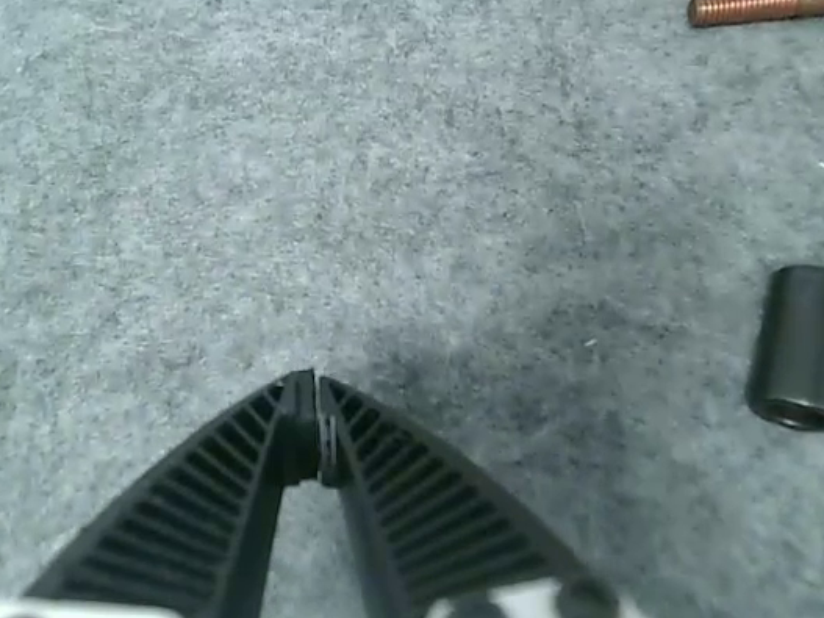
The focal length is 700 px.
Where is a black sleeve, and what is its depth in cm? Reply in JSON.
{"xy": [802, 349], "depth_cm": 15.2}
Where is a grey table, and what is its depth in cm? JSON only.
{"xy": [175, 130], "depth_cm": 20.3}
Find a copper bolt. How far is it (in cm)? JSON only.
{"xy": [776, 2], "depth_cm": 19.9}
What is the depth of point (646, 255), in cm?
17.9
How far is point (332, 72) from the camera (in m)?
0.208
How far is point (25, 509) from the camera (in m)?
0.163
